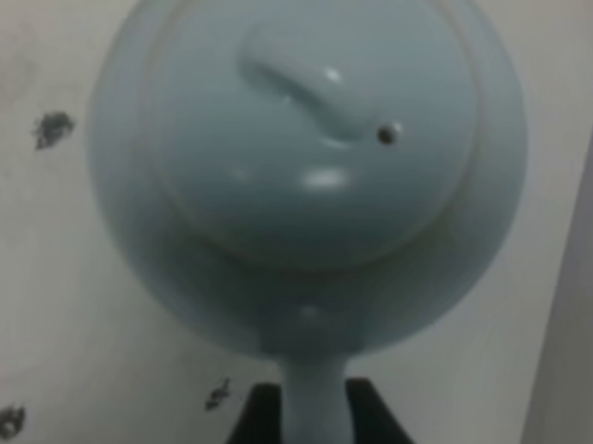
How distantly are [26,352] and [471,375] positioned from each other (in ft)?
0.70

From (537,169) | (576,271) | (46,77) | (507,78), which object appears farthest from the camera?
(576,271)

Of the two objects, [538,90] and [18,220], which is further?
[538,90]

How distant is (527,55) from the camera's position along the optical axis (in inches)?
12.80

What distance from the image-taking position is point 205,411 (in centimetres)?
25.6

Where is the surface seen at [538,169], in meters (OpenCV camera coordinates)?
(0.113, -0.025, 0.347)

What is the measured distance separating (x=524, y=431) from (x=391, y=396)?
114 millimetres

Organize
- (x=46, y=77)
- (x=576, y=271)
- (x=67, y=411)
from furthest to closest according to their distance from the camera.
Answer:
1. (x=576, y=271)
2. (x=67, y=411)
3. (x=46, y=77)

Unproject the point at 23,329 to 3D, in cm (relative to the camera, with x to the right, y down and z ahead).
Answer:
(-7.9, 3.1, 21.1)

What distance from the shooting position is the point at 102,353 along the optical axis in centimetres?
22.8

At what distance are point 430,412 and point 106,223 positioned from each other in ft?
0.61

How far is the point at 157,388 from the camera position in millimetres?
242

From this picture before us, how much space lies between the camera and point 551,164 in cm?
35.3

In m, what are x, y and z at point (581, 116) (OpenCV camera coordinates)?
(0.138, -0.051, 0.359)

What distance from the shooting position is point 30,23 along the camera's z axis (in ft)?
0.65

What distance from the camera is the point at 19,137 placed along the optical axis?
0.20m

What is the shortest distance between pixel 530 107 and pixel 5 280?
23.6 cm

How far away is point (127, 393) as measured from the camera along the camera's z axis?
23.6 cm

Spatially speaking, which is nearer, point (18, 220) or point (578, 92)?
point (18, 220)

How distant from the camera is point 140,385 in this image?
0.782 ft

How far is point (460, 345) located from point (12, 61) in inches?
9.06

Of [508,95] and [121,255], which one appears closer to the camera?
[121,255]
